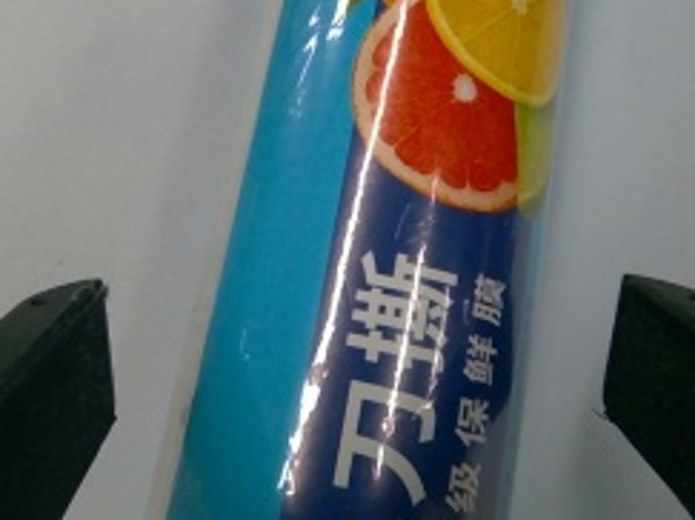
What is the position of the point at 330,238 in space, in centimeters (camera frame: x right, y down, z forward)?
(-0.3, -0.3, 8.9)

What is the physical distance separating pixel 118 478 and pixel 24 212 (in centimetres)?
7.4

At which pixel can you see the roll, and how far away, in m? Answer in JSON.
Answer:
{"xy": [376, 307], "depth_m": 0.086}

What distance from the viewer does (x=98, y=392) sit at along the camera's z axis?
8.9 centimetres

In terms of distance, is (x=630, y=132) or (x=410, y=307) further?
(x=630, y=132)

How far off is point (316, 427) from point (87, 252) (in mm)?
97

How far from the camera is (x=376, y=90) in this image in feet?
0.306

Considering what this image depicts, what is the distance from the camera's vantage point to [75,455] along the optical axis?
3.20 inches

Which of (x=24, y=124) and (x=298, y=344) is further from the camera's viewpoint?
(x=24, y=124)

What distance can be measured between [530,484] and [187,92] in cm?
12.4

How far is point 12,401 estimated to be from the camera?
65mm

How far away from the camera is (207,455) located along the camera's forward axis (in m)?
0.087

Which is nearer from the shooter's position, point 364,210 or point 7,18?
point 364,210

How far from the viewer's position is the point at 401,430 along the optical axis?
0.083 meters

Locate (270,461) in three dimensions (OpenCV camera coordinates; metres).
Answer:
(-0.010, 0.027, 0.082)

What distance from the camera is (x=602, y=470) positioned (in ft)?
0.420

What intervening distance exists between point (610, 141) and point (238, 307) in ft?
0.323

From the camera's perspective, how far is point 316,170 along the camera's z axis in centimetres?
9.2
